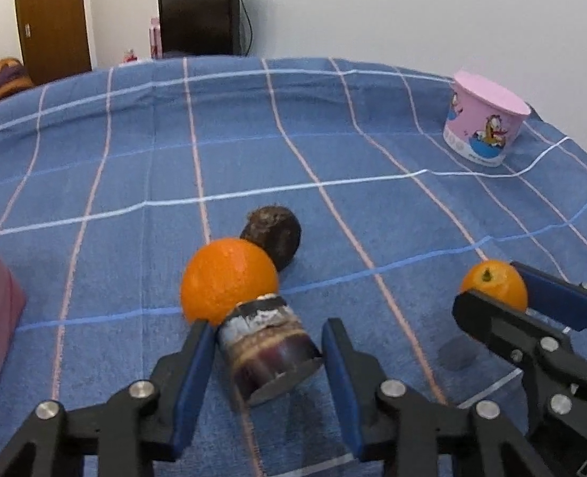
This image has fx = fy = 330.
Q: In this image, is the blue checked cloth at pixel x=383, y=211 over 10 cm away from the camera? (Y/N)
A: Y.
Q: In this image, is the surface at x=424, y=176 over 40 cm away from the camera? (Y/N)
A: N.
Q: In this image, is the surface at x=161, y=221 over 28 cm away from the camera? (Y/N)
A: N.
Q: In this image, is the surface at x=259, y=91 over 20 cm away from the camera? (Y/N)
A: Y.
